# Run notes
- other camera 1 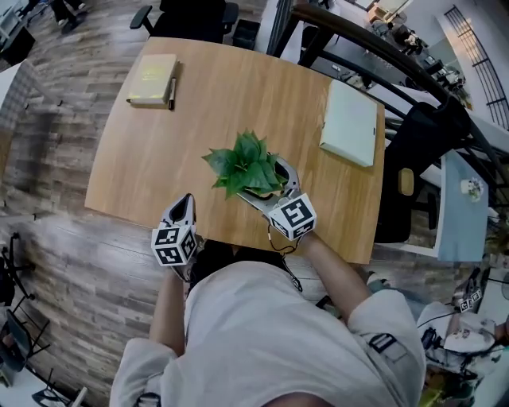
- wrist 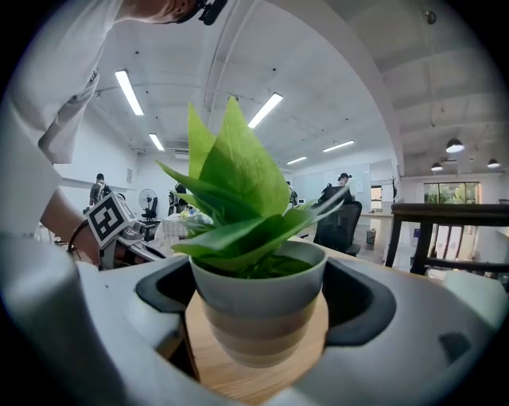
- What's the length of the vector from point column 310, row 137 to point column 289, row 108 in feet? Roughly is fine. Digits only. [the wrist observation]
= 7
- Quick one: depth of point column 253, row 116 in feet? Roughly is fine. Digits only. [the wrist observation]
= 11
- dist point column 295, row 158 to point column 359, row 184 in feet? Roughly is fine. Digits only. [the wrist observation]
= 11
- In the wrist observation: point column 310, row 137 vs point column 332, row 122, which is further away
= point column 310, row 137
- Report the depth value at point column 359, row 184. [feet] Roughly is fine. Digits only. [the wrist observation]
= 13
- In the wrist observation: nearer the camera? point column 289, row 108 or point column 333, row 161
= point column 289, row 108
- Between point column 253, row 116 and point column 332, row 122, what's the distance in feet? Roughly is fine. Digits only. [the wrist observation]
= 9
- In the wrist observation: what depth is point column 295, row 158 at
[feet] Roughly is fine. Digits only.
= 19
